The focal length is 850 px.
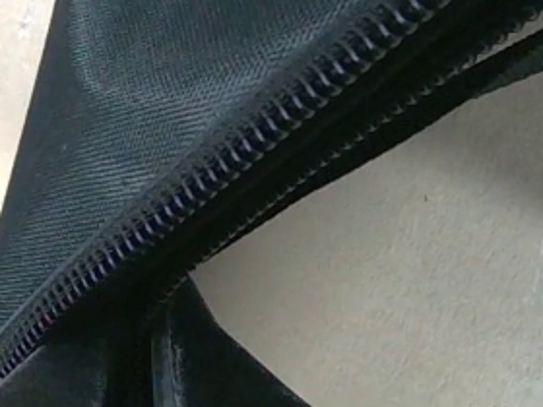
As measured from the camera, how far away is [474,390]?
0.208m

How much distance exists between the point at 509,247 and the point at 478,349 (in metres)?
0.027

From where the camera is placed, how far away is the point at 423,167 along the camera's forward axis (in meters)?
0.201

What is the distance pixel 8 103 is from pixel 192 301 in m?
0.185

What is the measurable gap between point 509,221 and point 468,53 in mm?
111

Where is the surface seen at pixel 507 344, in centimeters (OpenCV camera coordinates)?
(5.2, 3.2, 20.1)

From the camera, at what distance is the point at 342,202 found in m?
0.215

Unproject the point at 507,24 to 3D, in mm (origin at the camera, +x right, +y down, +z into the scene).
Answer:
(23, -18, 86)

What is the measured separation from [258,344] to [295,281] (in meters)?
0.025

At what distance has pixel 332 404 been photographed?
23.3cm

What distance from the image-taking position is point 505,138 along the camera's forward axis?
0.189 meters

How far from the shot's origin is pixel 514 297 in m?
0.197

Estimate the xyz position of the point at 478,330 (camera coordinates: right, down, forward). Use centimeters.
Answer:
(4.7, 2.9, 20.4)

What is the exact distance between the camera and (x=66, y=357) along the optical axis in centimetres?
9.4

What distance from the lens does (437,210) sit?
0.663 feet

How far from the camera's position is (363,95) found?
8.9cm

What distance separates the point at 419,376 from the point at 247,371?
0.428 feet
